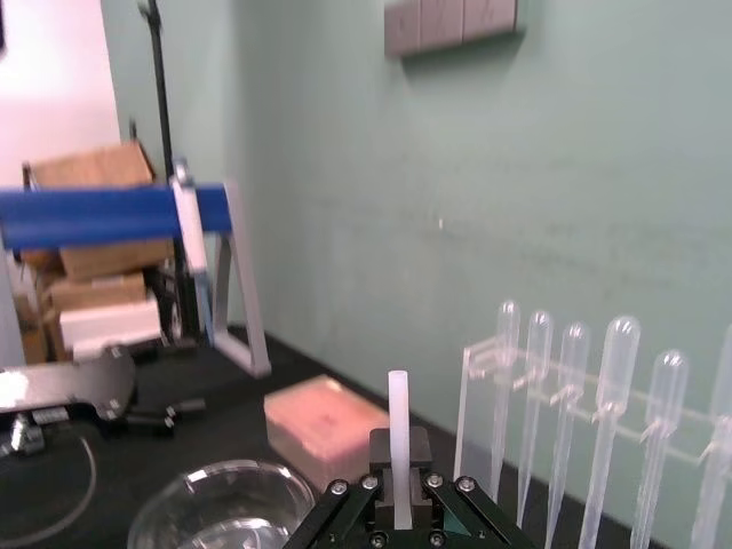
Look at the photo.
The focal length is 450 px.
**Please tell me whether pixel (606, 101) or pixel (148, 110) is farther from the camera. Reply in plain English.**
Between pixel (606, 101) and pixel (148, 110), the one lying at greater depth is pixel (148, 110).

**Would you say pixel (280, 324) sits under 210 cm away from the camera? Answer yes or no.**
yes

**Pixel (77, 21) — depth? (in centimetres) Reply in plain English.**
From where the picture was taken, pixel (77, 21) is about 205 cm away.

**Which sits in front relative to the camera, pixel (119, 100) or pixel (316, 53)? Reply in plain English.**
Of pixel (119, 100) and pixel (316, 53), the one in front from the camera's view is pixel (316, 53).

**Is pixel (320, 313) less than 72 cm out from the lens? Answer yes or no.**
no

